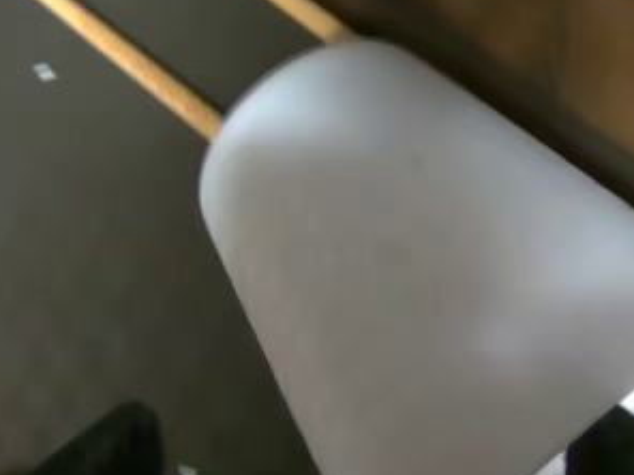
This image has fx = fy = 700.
Q: Pixel 279,56 vs pixel 620,18: is the first one nearer the camera?
1. No 2. Yes
A: 1
Q: What's the distance to pixel 144,200 from the camera position?
1. 21 centimeters 2. 80 centimeters 3. 41 centimeters
A: 1
Q: Say the depth of pixel 11,123.
1. 97 centimeters 2. 49 centimeters 3. 24 centimeters 4. 12 centimeters
A: 3
Q: If I'm looking through this camera, how far away is pixel 82,60?
1. 55 centimeters 2. 23 centimeters 3. 35 centimeters
A: 2
Q: Tell me how far into the scene pixel 3,176 sits, measured from the camera.
1. 43 centimeters 2. 24 centimeters 3. 74 centimeters
A: 2
Q: How far is pixel 3,176 away from pixel 82,60?
1. 2 centimeters 2. 5 centimeters 3. 1 centimeter
A: 2
Q: What's the depth to pixel 3,362?
1. 46 centimeters 2. 24 centimeters
A: 2
Q: I'm wondering how far pixel 11,123 is from pixel 3,362.
1. 4 centimeters 2. 8 centimeters
A: 2
